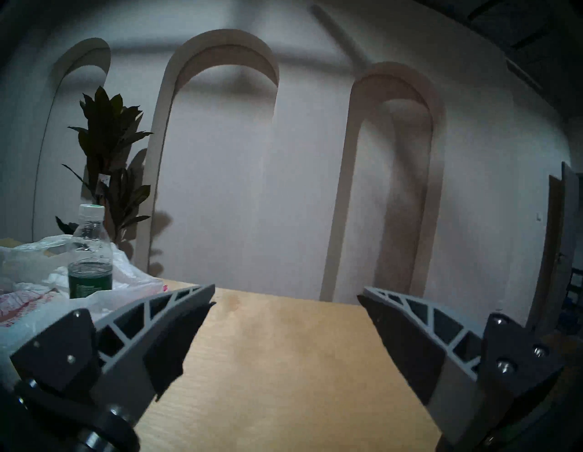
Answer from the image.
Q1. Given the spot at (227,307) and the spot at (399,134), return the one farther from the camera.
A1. The spot at (399,134)

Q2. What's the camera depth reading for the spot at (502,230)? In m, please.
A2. 1.60 metres

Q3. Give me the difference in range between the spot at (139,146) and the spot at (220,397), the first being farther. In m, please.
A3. 1.14 metres

